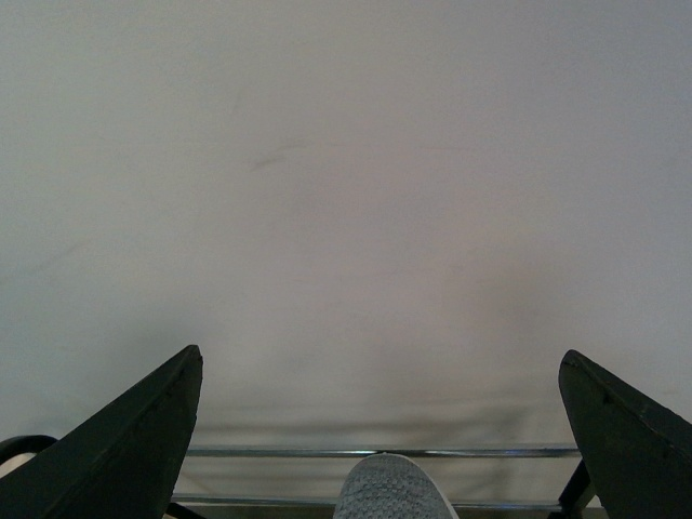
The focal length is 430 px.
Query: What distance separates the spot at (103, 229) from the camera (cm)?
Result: 24.5 centimeters
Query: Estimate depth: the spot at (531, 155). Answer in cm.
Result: 19.5 centimeters
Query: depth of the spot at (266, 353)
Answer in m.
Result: 0.326 meters
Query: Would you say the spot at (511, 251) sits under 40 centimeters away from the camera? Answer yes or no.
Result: Yes
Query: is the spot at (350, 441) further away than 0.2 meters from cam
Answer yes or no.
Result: Yes
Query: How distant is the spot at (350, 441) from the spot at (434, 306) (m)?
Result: 0.221 meters
